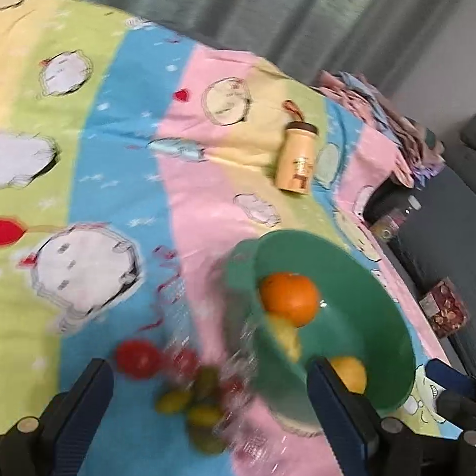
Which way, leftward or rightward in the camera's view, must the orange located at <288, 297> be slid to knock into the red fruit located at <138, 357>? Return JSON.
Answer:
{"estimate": "leftward"}
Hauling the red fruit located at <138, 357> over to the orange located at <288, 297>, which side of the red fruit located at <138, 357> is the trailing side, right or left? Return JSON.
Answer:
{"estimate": "left"}
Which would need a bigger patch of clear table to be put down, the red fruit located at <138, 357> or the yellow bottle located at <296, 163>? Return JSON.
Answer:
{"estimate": "the yellow bottle"}
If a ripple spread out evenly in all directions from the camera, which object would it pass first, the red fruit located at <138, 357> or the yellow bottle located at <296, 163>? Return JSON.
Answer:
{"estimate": "the red fruit"}
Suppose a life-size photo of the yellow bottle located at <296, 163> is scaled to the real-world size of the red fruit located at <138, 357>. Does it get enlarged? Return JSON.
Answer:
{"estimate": "no"}
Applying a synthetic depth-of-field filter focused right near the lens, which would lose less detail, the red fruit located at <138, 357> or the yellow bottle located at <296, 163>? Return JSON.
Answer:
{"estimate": "the red fruit"}
